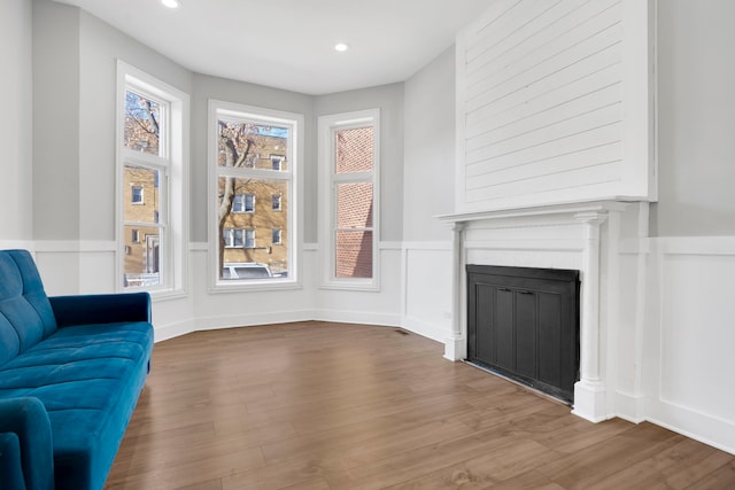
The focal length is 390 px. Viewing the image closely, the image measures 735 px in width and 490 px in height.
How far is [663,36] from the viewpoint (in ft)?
6.65

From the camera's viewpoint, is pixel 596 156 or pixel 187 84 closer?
pixel 596 156

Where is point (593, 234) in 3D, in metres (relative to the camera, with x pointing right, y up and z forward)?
(1.27, 0.06, 2.18)

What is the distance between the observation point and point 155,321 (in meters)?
3.76

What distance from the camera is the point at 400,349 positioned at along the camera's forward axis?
11.6 ft

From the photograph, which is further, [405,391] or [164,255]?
[164,255]

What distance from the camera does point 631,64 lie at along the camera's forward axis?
2.09 m

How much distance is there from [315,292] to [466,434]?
3.15 m

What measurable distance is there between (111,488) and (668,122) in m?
3.05

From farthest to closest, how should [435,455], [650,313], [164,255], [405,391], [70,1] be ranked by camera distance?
[164,255]
[70,1]
[405,391]
[650,313]
[435,455]

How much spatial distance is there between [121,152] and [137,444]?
2.62 m

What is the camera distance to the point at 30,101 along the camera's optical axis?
2936 millimetres

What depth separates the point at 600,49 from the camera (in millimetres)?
2248

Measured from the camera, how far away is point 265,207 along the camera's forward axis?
4699mm

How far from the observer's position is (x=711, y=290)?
188cm

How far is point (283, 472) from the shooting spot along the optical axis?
1.63 meters

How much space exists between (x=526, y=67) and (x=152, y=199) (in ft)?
11.8

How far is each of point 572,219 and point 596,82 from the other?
2.66 feet

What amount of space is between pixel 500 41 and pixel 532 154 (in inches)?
37.7

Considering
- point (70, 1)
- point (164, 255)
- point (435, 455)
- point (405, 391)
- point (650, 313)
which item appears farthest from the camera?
point (164, 255)

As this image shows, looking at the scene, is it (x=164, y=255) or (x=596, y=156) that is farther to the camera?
(x=164, y=255)

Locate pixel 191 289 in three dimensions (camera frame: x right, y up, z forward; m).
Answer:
(-1.92, -0.49, 4.22)

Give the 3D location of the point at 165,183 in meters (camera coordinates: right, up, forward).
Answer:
(-2.11, 0.65, 4.07)
